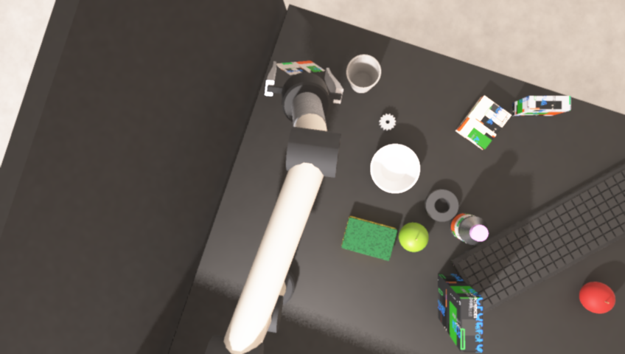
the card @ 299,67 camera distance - 865 mm
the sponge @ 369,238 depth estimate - 914 mm
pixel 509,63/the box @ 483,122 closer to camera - the box @ 483,122
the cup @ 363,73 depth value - 938 mm
